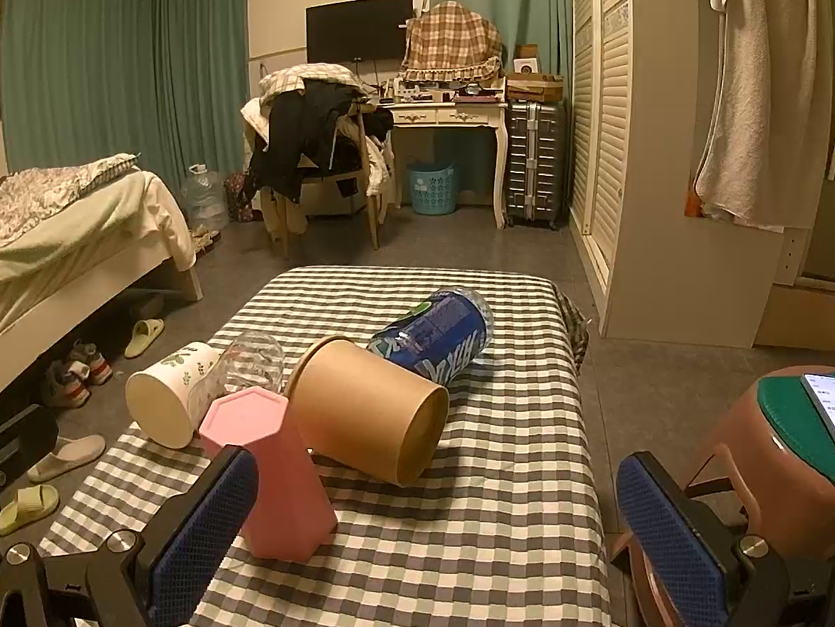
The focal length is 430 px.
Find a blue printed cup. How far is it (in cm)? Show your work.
Position in the image: (435, 333)
Edge pixels: (413, 311), (467, 365)
Size in pixels = √((467 - 413)² + (365 - 311)²) = 76 px
Real size ≈ 6.3 cm
Depth = focal length × real size / size in pixels = 430 × 6.3 / 76 = 35.6 cm
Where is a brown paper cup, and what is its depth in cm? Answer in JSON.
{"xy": [369, 416], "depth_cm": 25.0}
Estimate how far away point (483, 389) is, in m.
0.367
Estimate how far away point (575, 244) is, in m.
2.116
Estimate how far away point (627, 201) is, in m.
1.122
